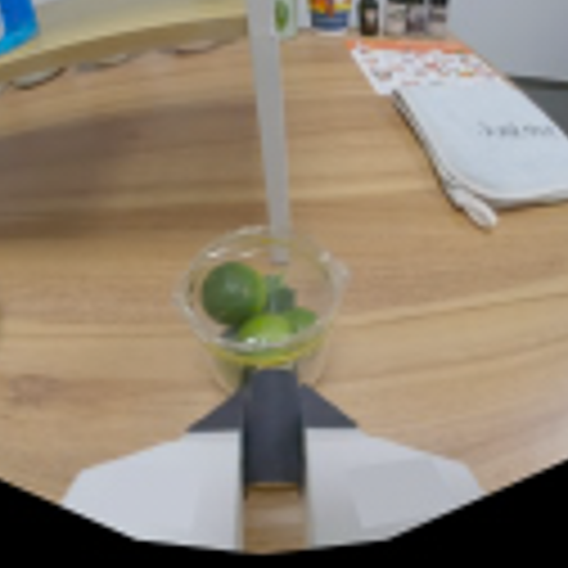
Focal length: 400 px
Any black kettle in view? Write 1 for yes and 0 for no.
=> 0
Would you say the wooden table at (502,326) sits under 0.1 m away from the camera? Write 1 for yes and 0 for no.
=> 0
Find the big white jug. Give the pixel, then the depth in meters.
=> I don't see a big white jug.
